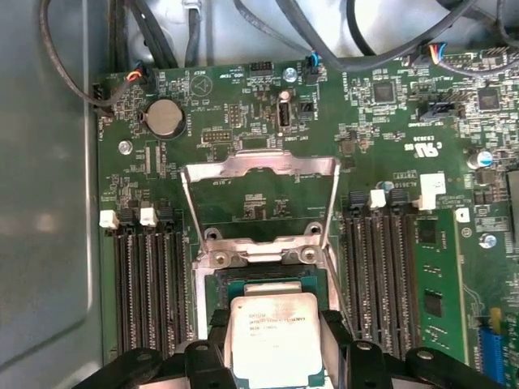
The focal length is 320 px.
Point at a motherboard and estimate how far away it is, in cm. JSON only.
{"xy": [409, 143], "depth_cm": 17.7}
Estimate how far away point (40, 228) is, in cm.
13.5
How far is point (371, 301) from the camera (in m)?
0.17
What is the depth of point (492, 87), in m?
0.18
